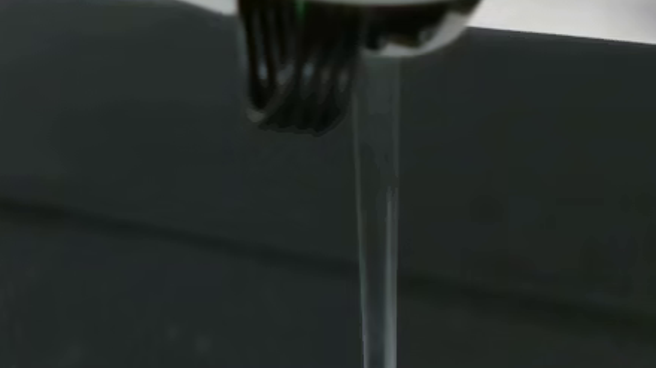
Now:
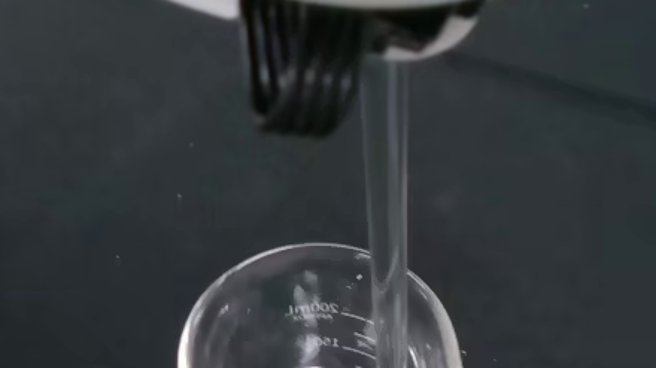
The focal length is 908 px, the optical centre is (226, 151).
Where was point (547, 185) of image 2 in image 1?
[265, 320]
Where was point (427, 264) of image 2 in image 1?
out of view
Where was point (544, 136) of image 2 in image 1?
[262, 286]
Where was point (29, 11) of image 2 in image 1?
out of view
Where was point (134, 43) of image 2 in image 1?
out of view
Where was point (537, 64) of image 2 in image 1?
[254, 235]
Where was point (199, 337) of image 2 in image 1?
out of view
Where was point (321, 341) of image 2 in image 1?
out of view
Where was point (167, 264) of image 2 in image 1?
out of view
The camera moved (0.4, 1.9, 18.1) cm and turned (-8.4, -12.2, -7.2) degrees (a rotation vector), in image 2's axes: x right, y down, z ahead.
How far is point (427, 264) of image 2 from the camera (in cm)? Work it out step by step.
Match in image 1: out of view, so can't triangulate
Depth ≈ 35.8 cm
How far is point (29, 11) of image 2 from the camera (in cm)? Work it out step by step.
Match in image 1: out of view, so can't triangulate
Depth ≈ 51.4 cm
